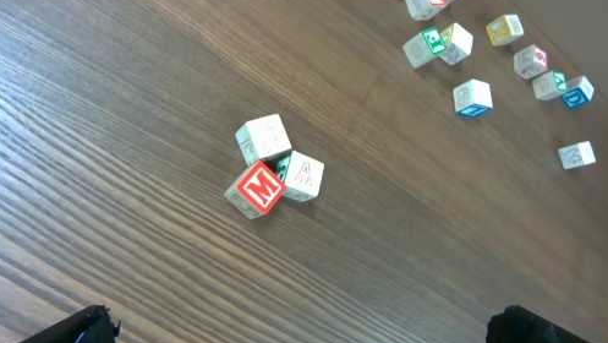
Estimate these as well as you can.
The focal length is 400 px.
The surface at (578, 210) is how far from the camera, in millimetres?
About 528 millimetres

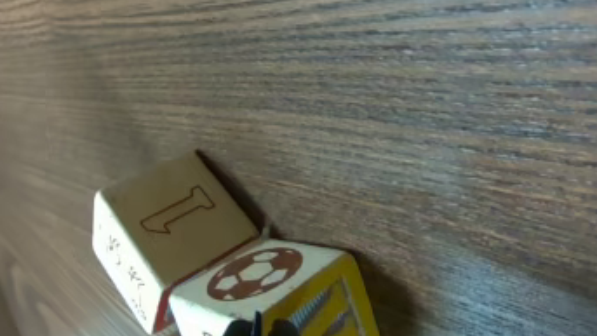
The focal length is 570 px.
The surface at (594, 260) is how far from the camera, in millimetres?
About 77 millimetres

